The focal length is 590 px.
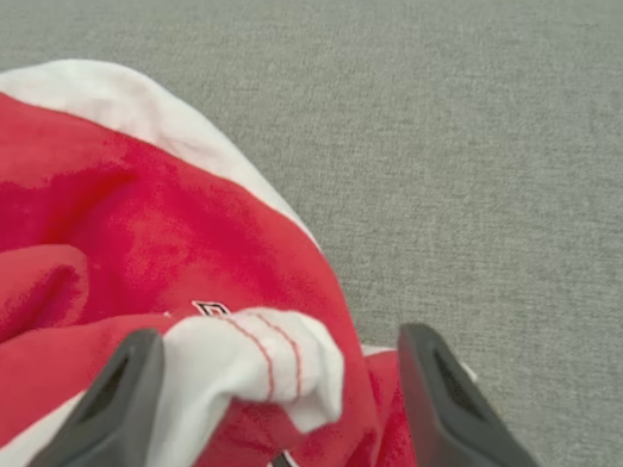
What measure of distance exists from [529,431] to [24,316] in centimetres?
12.8

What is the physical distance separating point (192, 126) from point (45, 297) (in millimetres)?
75

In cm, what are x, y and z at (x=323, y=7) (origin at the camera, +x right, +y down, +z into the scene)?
(0.5, -10.4, 28.6)

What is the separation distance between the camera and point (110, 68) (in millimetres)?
192

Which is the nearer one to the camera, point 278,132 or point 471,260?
point 471,260

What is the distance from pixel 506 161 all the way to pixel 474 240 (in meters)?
0.038

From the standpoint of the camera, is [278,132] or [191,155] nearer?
[191,155]

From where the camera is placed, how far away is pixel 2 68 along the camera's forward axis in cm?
26.0

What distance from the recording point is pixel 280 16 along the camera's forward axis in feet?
0.927

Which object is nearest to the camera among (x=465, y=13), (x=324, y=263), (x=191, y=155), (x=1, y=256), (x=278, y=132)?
(x=1, y=256)

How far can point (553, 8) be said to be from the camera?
27.6cm

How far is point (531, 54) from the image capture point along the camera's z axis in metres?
0.254

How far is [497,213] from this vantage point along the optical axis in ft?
0.650

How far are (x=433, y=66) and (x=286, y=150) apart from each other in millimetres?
76

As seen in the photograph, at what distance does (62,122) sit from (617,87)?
0.202m

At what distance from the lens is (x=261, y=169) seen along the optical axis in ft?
0.695

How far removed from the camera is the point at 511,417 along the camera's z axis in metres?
0.155

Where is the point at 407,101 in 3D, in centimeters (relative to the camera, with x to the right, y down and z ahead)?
(3.7, -5.0, 23.5)

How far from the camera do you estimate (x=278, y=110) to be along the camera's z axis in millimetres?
234

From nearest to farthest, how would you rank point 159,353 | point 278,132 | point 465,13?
point 159,353 → point 278,132 → point 465,13

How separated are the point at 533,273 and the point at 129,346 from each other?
13.2 cm

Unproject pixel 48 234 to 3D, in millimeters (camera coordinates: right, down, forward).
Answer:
(-75, 0, 162)

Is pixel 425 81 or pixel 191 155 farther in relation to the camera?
pixel 425 81
